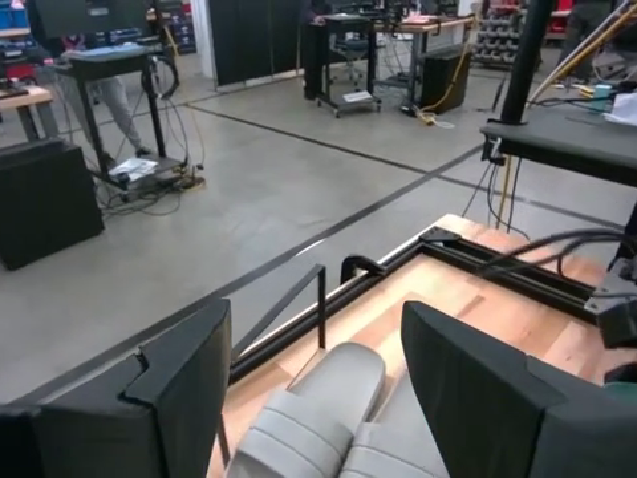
### 9 centimeters forward along the gripper axis — would that still leave it short of the slide at pixel (x=296, y=440)? (Y/N)
Y.

### How much should the hand move up or down, in its own frame, to line up with the slide at pixel (x=296, y=440)? Roughly is fine. Answer in a sentence.
To bring the jaws onto the slide at pixel (x=296, y=440) vertically in the wrist view, the gripper should travel 26 centimeters down.

